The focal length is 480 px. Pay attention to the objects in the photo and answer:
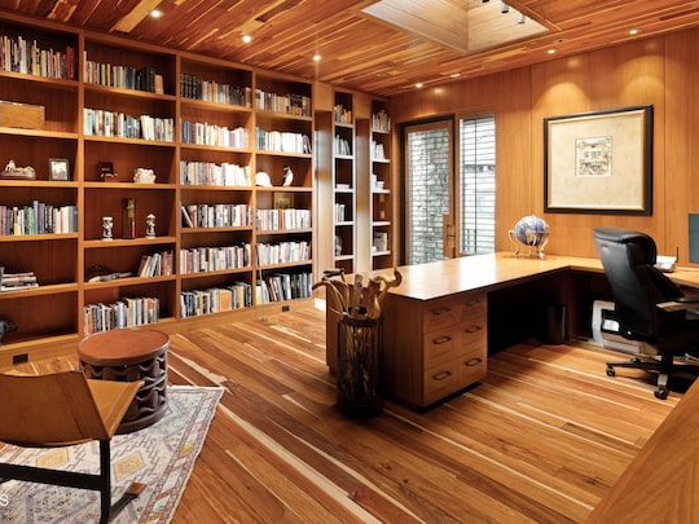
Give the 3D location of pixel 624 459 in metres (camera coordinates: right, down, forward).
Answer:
(1.33, 0.96, 2.35)

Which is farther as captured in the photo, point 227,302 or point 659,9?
point 227,302

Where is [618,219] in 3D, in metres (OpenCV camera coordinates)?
(2.54, -0.40, 4.59)

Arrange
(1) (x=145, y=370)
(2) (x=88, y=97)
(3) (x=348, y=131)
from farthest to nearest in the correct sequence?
(3) (x=348, y=131)
(2) (x=88, y=97)
(1) (x=145, y=370)

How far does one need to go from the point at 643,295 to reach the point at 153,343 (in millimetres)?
3077

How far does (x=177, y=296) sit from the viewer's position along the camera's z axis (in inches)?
182

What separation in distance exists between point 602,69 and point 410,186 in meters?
2.58

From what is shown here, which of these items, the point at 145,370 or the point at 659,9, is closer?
the point at 145,370

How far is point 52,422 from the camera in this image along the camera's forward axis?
5.57 ft

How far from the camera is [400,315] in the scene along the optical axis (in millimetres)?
2937

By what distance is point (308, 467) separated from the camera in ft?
7.38

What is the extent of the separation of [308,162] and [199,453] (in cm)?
400

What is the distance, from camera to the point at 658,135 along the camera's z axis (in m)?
4.29

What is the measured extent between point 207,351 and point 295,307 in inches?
66.5

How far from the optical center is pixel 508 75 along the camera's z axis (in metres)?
5.25

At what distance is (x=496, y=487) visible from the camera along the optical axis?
6.94ft

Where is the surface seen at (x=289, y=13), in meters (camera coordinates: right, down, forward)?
(-0.47, -1.93, 3.69)

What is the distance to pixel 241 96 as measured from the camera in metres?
5.08

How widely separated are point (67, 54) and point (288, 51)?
1.91 m

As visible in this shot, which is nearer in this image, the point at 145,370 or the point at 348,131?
the point at 145,370

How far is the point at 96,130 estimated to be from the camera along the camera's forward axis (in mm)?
4098

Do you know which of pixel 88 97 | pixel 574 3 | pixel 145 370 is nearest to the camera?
pixel 145 370

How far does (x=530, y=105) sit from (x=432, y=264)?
90.5 inches
